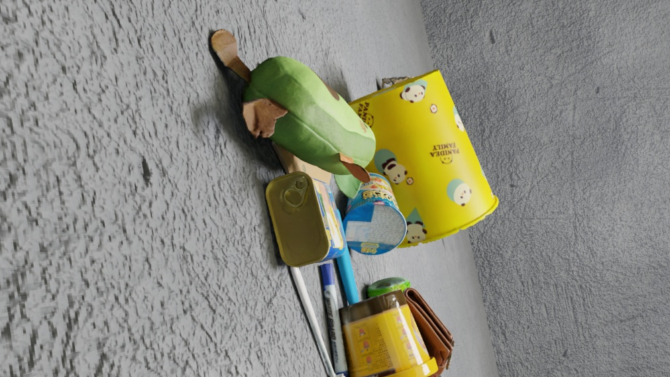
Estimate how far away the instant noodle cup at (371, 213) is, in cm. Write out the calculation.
Opposite edges: (374, 173), (374, 254)
Actual size ≈ 12.8 cm
Size in pixels = 254 - 173 = 81 px
Focal length ≈ 610 px
Distance = focal length × actual size / size in pixels = 610 × 12.8 / 81 = 96.4 cm
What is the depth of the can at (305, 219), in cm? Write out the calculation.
Opposite edges: (294, 172), (316, 263)
Actual size ≈ 10.7 cm
Size in pixels = √((316 - 294)² + (263 - 172)²) = 94 px
Distance = focal length × actual size / size in pixels = 610 × 10.7 / 94 = 69.4 cm
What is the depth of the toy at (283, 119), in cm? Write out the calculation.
Opposite edges: (209, 43), (375, 148)
Actual size ≈ 21.9 cm
Size in pixels = √((375 - 209)² + (148 - 43)²) = 196 px
Distance = focal length × actual size / size in pixels = 610 × 21.9 / 196 = 68.2 cm
